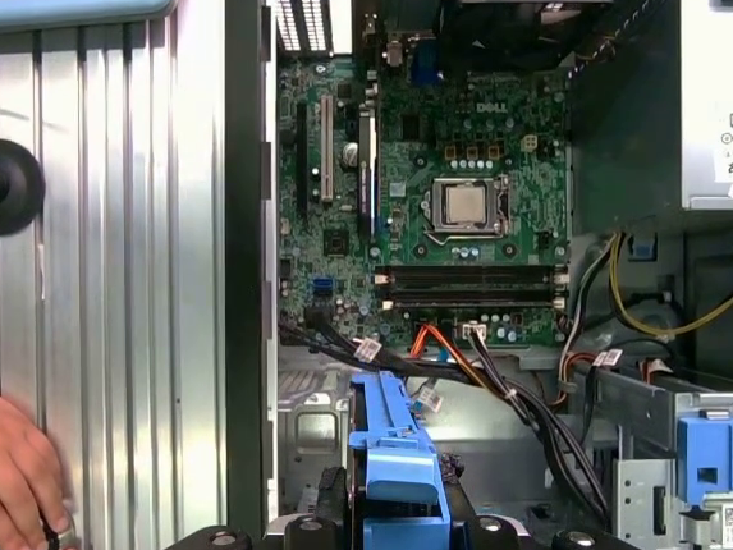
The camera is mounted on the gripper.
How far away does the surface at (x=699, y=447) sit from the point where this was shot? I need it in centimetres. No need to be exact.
27
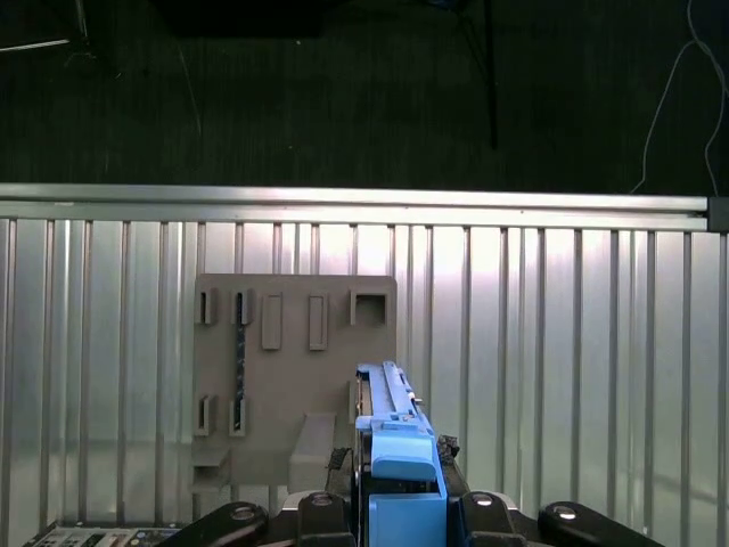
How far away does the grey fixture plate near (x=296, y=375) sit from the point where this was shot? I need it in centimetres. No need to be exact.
46
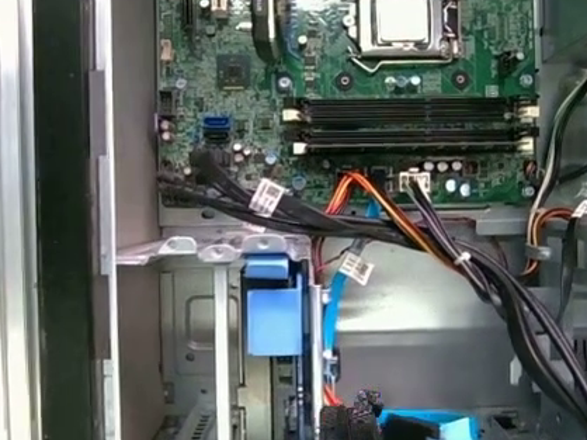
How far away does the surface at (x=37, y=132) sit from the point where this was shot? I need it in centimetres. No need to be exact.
20
